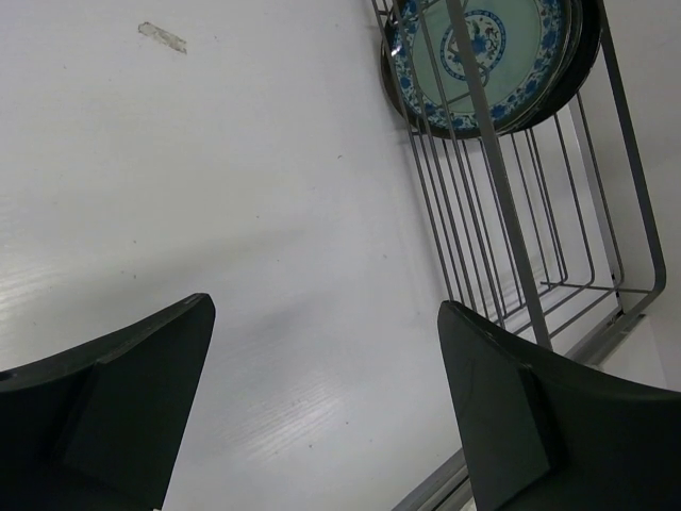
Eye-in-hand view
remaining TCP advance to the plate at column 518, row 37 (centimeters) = 25.7
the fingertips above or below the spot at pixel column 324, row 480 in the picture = above
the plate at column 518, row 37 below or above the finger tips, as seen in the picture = above
